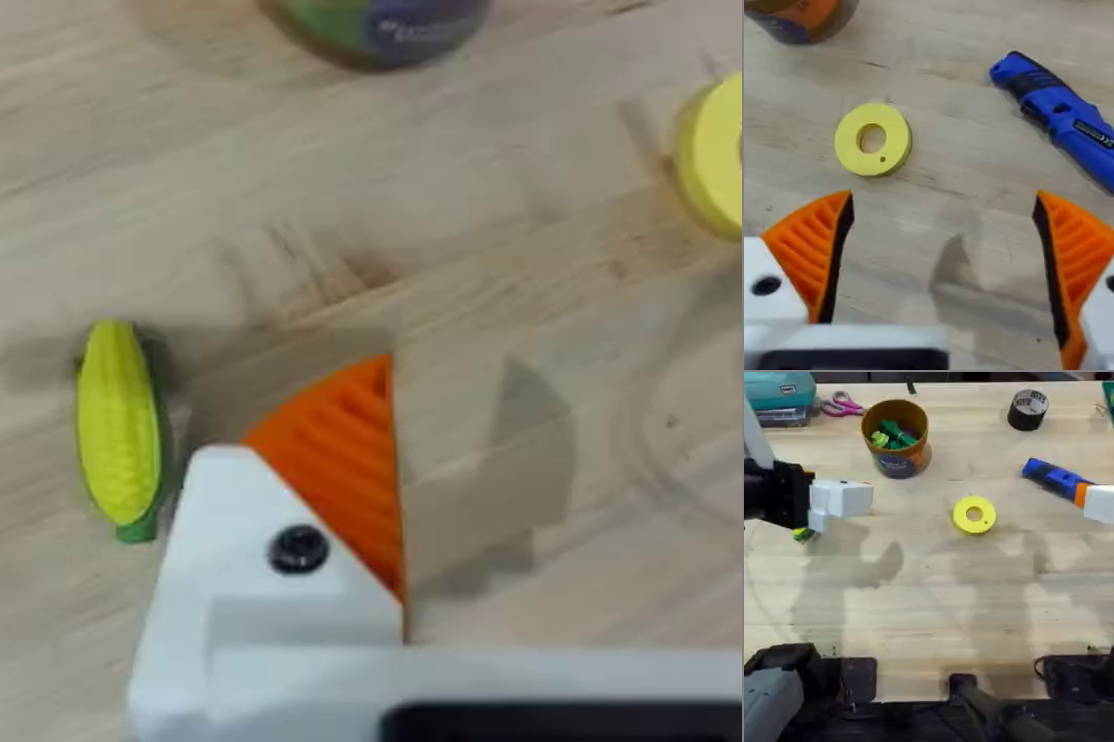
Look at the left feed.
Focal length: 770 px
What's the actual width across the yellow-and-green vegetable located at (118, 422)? 34 mm.
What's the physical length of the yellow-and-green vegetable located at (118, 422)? 93 mm.
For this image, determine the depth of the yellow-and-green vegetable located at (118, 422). 314 mm.
